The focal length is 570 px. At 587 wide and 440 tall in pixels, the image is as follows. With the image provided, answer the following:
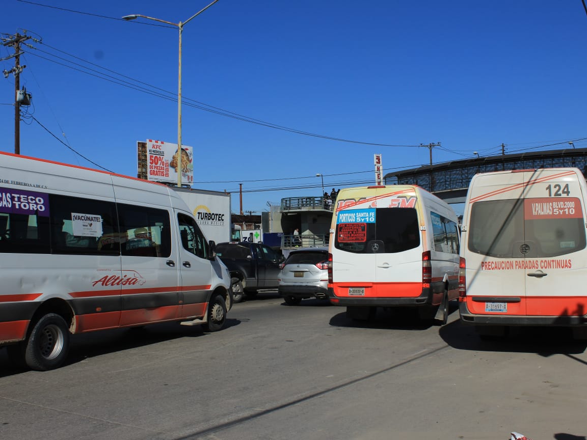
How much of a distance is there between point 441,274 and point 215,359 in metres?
5.36

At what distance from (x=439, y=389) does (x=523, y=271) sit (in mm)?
2896

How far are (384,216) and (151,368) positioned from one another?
5.42 metres

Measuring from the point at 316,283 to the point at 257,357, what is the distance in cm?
706

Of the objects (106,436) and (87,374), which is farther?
(87,374)

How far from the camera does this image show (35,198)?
7220 mm

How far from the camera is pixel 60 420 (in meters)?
5.17

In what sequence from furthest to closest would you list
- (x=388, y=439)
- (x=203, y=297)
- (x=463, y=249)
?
1. (x=203, y=297)
2. (x=463, y=249)
3. (x=388, y=439)

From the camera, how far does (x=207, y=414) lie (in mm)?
5415

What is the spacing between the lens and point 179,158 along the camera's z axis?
875 inches

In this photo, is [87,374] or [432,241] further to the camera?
[432,241]

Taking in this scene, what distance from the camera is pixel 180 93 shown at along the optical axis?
22.9 metres

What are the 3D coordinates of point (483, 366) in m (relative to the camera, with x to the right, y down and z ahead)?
(2.58, 1.99, 7.72)

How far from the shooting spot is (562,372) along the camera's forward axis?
7286 millimetres

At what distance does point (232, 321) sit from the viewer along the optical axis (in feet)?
41.4

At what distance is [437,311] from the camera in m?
11.6

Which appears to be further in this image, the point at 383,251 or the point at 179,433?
the point at 383,251

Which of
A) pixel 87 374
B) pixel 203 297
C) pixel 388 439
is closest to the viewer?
pixel 388 439

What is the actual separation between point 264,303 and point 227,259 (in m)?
1.78

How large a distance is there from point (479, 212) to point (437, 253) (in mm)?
2529

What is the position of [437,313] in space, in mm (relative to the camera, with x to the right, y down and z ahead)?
(2945, 1918, 11610)

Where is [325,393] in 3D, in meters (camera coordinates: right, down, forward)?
(0.36, 1.91, 6.25)

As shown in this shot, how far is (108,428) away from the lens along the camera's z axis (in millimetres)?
4956
